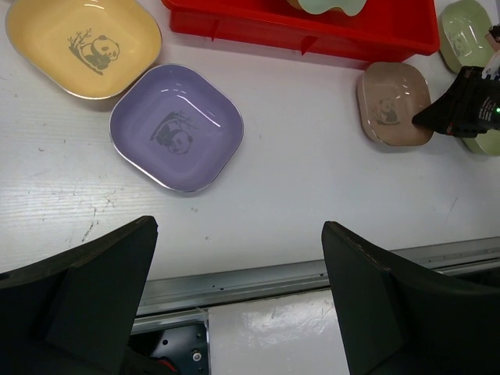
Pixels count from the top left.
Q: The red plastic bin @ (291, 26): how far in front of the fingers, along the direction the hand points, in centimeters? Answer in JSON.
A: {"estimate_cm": 34.1}
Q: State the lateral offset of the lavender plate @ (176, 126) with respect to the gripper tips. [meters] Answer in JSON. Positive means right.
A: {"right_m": -0.093}
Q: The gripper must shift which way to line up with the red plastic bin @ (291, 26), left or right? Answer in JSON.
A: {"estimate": "right"}
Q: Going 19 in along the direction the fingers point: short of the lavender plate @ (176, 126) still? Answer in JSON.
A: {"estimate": false}
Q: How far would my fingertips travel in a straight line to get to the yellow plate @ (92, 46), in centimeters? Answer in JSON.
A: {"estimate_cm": 35.9}
